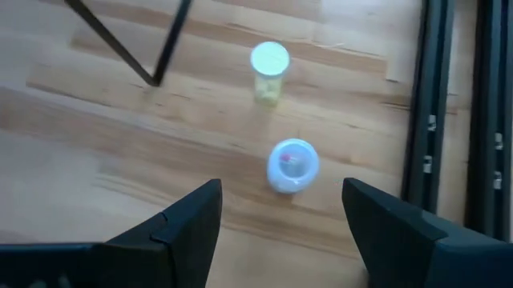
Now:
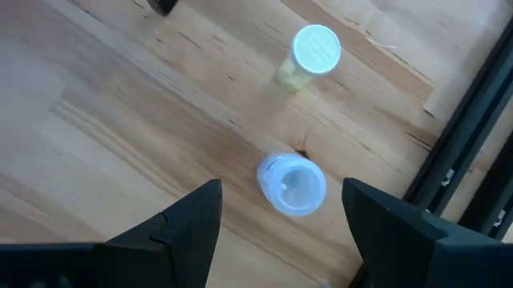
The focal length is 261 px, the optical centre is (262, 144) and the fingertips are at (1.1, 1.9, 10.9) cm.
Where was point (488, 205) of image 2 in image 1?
[482, 133]
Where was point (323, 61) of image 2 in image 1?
[277, 65]
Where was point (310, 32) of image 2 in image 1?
[261, 49]
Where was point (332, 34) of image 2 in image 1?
[278, 45]
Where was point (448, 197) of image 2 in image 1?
[440, 139]
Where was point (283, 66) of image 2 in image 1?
[257, 87]
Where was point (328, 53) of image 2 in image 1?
[278, 58]
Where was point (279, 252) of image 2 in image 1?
[313, 243]
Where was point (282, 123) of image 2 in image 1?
[274, 131]
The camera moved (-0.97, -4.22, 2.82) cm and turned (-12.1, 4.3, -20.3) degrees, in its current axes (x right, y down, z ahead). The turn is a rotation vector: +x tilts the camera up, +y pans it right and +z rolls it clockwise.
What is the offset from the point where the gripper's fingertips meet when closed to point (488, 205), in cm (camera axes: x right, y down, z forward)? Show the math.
Match in image 1: (482, 133)
Lens distortion: small
With the camera's turn undone = (482, 133) rotated by (12.1, -4.3, 20.3) degrees = (451, 151)
Parallax in y = 151 − 205 = -54 px
Pixels from centre = 151 − 144 = 7 px
Depth = (focal length × move down − pixels from centre × move ahead) ÷ parallax = (261 × (-4.22) − 7 × 2.82) ÷ (-54) = (-1101.42 − 19.74) ÷ (-54) = -1121.16 ÷ (-54) = 20.8 cm
Right of the camera ≈ 18.3 cm
Down from the camera ≈ 4.9 cm
Offset = (right, down, depth) − fingertips = (18.3, 4.9, 20.8) − (1.1, 1.9, 10.9) = (17.2, 3.0, 9.9) cm
Between the fingers? no
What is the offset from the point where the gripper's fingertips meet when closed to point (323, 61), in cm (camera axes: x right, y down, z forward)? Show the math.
Match in image 1: (277, 65)
Lens distortion: small
With the camera's turn undone = (277, 65) rotated by (12.1, -4.3, 20.3) degrees = (297, 9)
Parallax in y = 9 − 61 = -52 px
Pixels from centre = 9 − 144 = -135 px
Depth = (focal length × move down − pixels from centre × move ahead) ÷ parallax = (261 × (-4.22) − (-135) × 2.82) ÷ (-52) = (-1101.42 − (-380.7)) ÷ (-52) = -720.72 ÷ (-52) = 13.9 cm
Right of the camera = (x − centre x) × depth ÷ focal length = (323 − 262) × 13.9 ÷ 261 = 3.2 cm
Down from the camera = (y − centre y) × depth ÷ focal length = (61 − 144) × 13.9 ÷ 261 = -4.4 cm
Offset = (right, down, depth) − fingertips = (3.2, -4.4, 13.9) − (1.1, 1.9, 10.9) = (2.1, -6.3, 3.0) cm
Between the fingers? no
